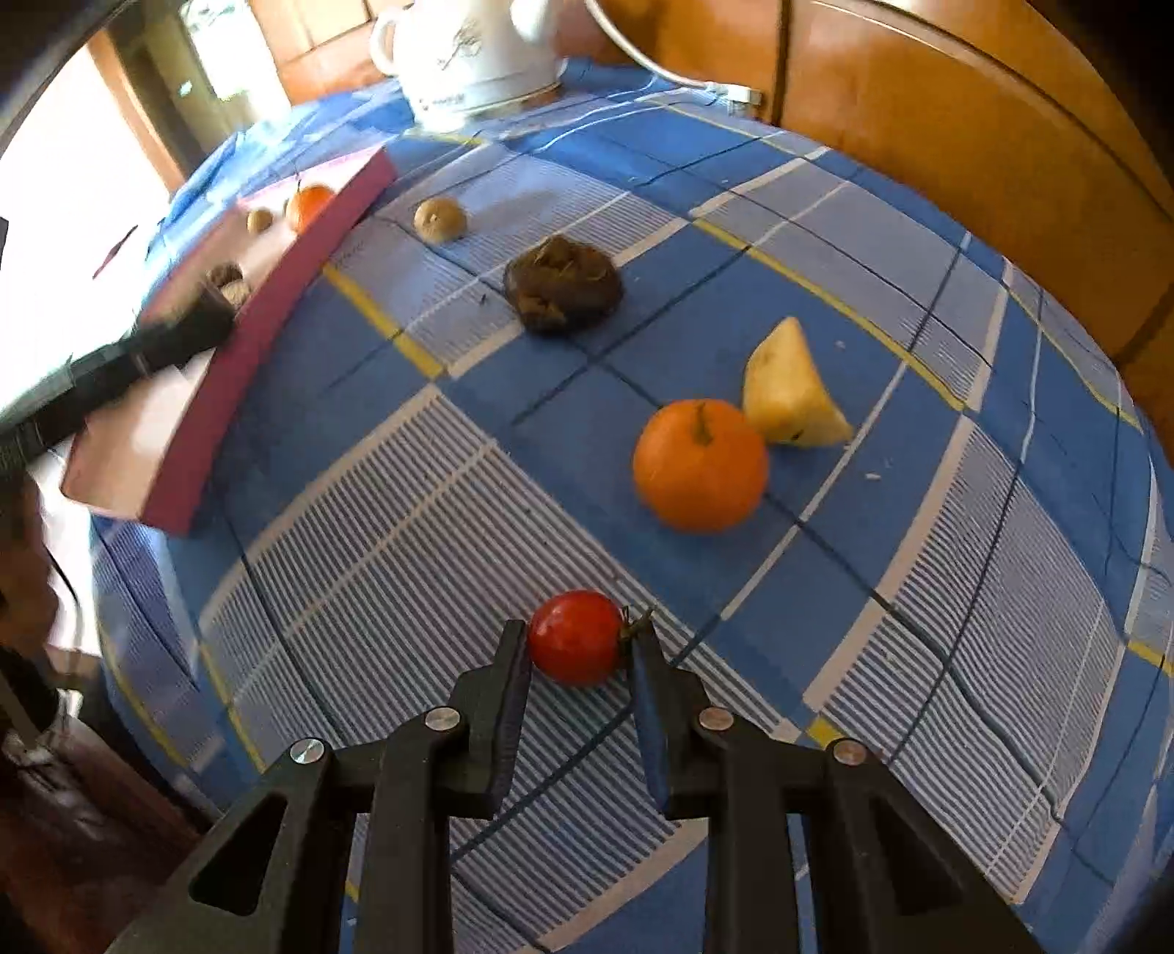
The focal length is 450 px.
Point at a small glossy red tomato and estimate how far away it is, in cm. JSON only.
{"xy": [578, 637], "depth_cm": 10.8}
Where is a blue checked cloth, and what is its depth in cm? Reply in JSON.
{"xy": [918, 514], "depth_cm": 13.3}
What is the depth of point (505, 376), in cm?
16.7
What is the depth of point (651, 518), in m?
0.141
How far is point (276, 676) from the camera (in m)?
0.127
